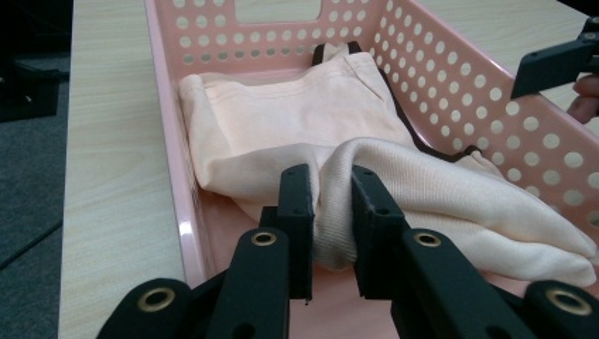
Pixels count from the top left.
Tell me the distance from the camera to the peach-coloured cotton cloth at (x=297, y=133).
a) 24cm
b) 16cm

a

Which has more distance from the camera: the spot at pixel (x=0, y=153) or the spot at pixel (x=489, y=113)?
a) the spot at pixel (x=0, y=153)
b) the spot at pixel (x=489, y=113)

a

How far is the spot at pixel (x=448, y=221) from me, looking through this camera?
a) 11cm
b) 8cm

a

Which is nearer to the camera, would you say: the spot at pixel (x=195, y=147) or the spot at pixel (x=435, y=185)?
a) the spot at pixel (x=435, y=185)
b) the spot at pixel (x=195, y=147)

a

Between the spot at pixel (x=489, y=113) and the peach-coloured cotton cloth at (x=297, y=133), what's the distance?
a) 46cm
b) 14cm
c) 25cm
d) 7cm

b

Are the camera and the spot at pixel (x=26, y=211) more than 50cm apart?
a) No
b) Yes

b

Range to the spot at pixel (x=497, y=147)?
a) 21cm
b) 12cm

a

